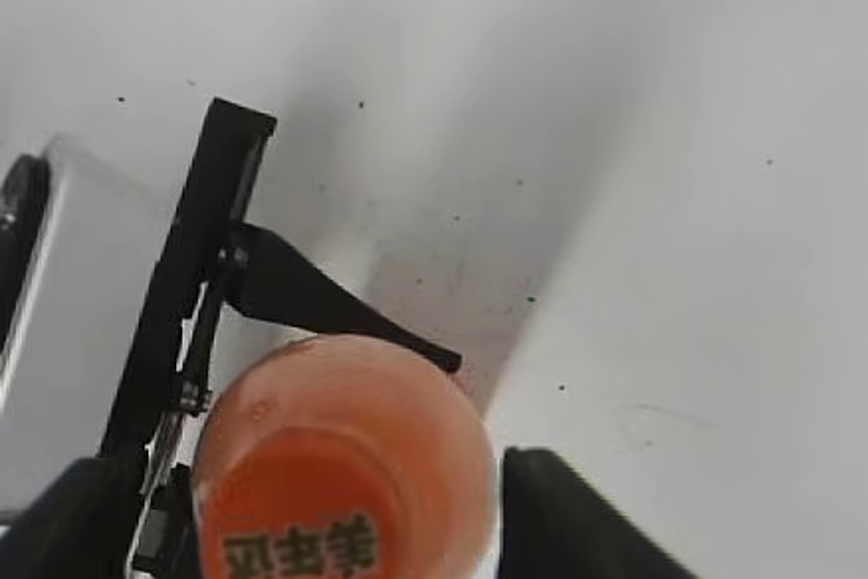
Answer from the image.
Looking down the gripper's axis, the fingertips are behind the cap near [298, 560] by 0.6 cm.
